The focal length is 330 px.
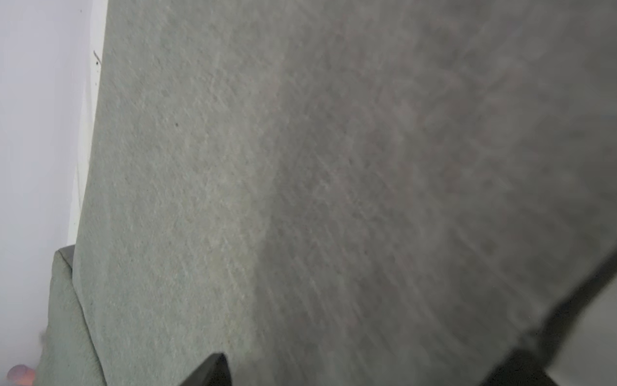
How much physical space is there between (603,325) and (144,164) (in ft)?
0.707

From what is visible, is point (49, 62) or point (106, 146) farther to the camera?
point (49, 62)

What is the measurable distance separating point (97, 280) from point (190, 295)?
0.586 ft

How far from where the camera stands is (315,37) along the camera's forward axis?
0.096 metres

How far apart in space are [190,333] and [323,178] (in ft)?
0.379

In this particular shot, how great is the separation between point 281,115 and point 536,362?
0.318ft

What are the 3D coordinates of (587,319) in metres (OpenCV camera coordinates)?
(0.077, 0.033, 0.080)

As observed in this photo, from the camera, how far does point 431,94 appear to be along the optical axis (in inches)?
2.80

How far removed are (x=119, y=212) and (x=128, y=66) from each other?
0.287 ft

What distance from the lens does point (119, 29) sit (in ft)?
0.739

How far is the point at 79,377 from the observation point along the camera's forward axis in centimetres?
38.7

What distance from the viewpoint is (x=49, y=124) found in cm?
48.3

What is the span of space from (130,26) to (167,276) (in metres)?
0.136

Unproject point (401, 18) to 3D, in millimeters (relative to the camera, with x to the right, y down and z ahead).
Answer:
(22, -39, 75)

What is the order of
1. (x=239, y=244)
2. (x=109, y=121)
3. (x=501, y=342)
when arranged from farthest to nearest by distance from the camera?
(x=109, y=121)
(x=239, y=244)
(x=501, y=342)

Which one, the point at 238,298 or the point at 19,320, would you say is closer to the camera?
the point at 238,298

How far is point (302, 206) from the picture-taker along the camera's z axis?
0.349 ft

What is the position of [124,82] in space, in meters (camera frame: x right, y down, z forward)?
(-0.111, -0.064, 0.223)

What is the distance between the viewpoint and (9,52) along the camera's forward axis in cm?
42.2

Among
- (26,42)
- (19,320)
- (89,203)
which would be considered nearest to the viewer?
(89,203)

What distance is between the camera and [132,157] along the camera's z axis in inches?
8.56

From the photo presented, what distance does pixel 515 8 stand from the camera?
0.059 m

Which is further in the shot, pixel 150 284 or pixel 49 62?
pixel 49 62
